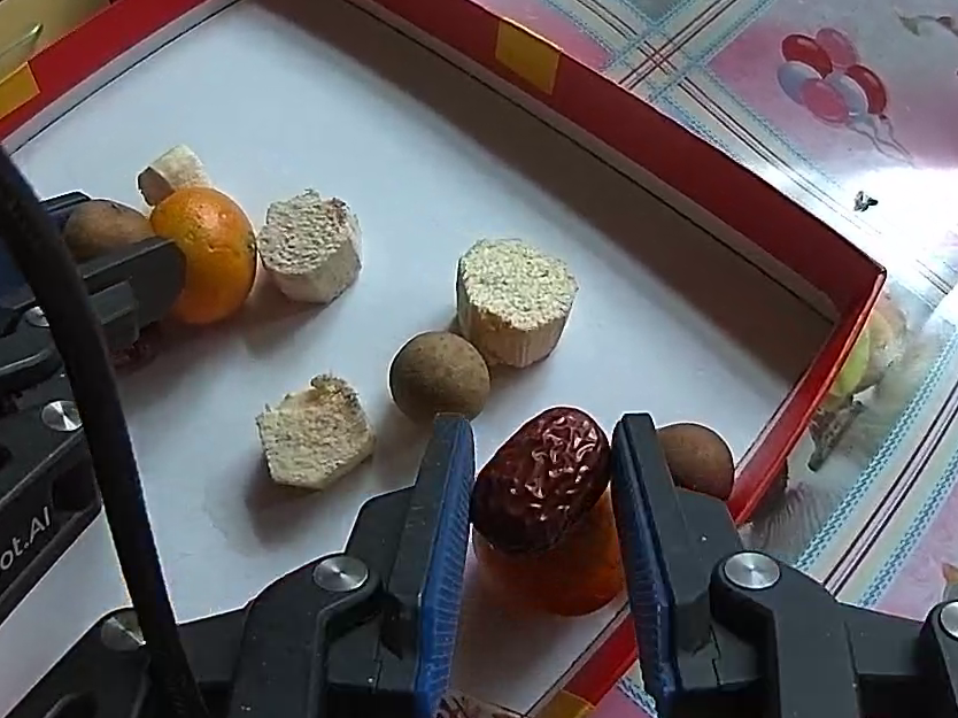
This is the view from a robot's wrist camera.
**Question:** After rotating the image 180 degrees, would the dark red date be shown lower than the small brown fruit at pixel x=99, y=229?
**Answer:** no

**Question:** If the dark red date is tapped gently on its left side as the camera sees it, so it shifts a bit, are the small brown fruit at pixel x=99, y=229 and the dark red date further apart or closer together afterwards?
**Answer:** further apart

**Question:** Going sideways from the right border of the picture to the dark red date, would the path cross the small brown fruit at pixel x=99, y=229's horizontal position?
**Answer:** no

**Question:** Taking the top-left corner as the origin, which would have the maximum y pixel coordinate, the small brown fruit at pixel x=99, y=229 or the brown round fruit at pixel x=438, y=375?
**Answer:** the brown round fruit

